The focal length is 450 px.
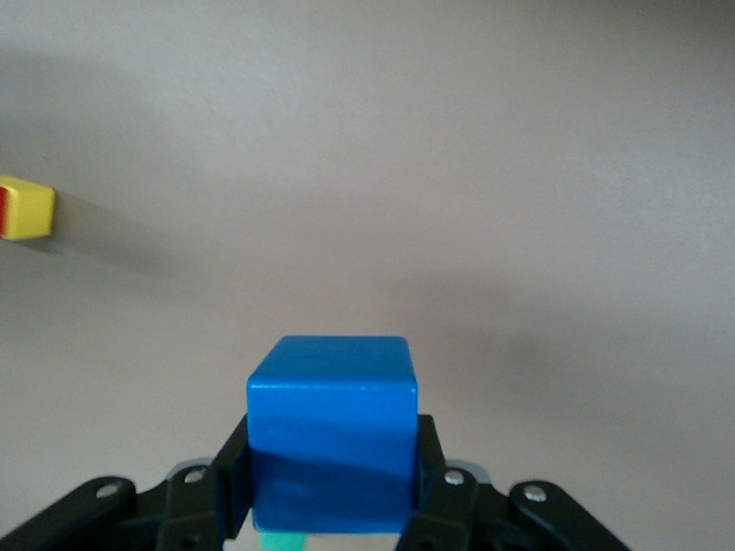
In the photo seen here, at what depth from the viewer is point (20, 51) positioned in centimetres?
42.4

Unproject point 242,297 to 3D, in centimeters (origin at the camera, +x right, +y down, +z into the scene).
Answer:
(-13.2, 2.1, 46.1)

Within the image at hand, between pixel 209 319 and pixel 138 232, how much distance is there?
11.6 cm

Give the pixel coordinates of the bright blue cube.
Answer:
(332, 429)

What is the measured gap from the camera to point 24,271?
0.468 meters

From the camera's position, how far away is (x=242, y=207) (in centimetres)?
44.4

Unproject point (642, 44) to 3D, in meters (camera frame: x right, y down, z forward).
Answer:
(0.243, -0.208, 0.393)

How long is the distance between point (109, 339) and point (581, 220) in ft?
1.658

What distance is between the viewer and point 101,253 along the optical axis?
464 mm

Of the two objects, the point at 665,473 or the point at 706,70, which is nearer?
the point at 706,70

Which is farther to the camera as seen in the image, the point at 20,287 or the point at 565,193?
the point at 20,287

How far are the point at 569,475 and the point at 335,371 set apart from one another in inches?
17.42

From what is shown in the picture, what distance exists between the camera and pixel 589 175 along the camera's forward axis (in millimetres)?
418

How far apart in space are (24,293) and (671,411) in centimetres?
69.5

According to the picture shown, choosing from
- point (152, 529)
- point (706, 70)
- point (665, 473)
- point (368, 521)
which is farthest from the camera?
point (665, 473)

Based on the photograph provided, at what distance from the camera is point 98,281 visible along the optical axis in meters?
0.471

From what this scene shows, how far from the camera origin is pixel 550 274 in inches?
17.28

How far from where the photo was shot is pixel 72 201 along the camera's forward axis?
45.3 centimetres
